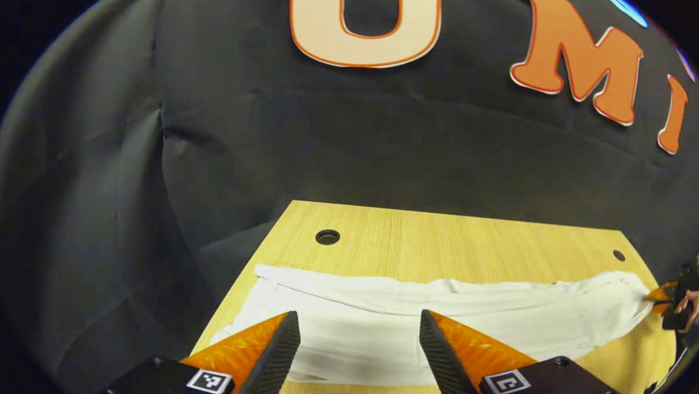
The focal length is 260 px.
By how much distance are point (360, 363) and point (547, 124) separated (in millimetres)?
587

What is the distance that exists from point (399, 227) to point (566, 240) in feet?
1.591

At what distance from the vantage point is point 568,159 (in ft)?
1.306

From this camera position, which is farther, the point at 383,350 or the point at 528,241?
the point at 528,241

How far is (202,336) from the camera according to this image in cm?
30.9

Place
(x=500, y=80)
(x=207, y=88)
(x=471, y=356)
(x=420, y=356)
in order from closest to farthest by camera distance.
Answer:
(x=471, y=356) → (x=420, y=356) → (x=500, y=80) → (x=207, y=88)

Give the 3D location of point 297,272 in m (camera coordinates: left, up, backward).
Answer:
(0.100, -0.160, -0.454)

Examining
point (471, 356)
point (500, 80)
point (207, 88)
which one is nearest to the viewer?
point (471, 356)

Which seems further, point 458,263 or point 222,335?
point 458,263

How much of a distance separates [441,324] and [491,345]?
0.115 feet

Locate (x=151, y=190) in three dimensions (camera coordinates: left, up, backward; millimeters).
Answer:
(450, 29, -444)

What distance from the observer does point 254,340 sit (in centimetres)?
10.1

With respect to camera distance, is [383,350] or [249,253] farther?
[249,253]

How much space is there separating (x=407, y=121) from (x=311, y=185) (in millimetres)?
289

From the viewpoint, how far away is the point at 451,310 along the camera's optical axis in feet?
1.142

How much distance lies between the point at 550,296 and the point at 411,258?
307mm

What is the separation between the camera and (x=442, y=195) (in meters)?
0.575

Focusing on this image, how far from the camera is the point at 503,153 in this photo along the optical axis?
0.458 metres

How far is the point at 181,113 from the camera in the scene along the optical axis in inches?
18.35

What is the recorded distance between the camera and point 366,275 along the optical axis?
1.466ft

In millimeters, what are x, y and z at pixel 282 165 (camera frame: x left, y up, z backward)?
(162, 88, -588)

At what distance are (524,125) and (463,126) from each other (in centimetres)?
13.2

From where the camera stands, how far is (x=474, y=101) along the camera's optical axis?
40.4 cm
